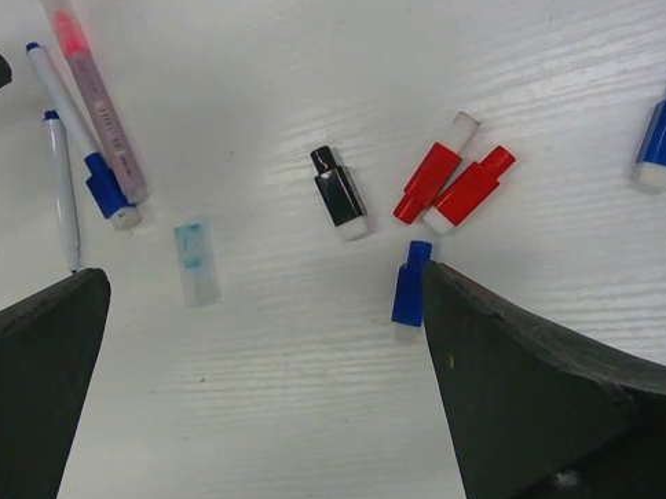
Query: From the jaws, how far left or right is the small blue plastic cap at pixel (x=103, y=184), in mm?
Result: left by 81
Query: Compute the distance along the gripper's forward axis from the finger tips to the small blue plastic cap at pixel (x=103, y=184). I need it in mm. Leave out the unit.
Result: 98
